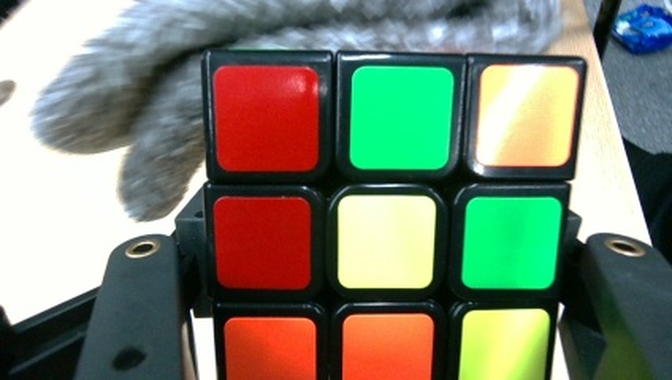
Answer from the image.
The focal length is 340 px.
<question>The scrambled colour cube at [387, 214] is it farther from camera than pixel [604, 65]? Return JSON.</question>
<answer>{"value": false}</answer>
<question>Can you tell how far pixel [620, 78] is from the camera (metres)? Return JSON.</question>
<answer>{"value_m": 1.047}</answer>
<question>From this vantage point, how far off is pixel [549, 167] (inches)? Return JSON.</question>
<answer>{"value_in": 2.7}</answer>
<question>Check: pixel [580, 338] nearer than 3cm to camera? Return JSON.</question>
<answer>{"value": false}</answer>
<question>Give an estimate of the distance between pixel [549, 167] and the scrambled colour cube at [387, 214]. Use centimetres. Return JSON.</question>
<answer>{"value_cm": 3.3}</answer>
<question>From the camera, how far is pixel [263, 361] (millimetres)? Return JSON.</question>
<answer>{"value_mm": 73}</answer>
